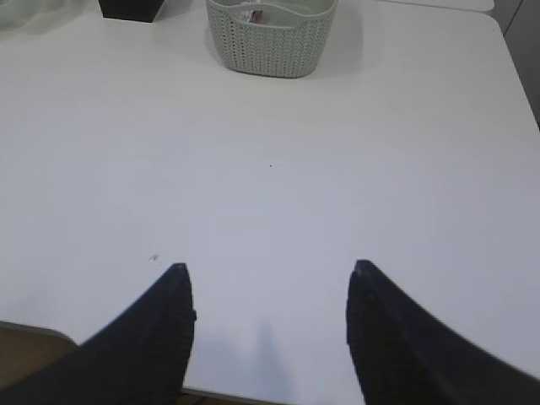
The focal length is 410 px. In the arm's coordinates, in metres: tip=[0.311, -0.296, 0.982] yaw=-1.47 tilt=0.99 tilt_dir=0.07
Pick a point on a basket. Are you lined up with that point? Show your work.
Basket: at (283, 45)
Spot straight below the gripper: (250, 377)
Gap right in the image ≈ 0.034 m
Gap up in the image ≈ 0.346 m
Image right, in the arm's axes = (cos(yaw), sin(yaw)) = (cos(-1.47), sin(-1.47)) = (0.101, -0.995)
Image up, in the arm's axes = (-sin(yaw), cos(yaw)) = (0.995, 0.101)
Move = gap right × image right + gap up × image up = 0.034 × (0.101, -0.995) + 0.346 × (0.995, 0.101) = (0.348, 0.001) m
Target = tip + move = (0.311, -0.296) + (0.348, 0.001) = (0.659, -0.295) m
Distance to move = √(0.348² + 0.001²) = 0.348 m
Lined up (within 0.02 m)? 0.348 ≥ 0.02, so no
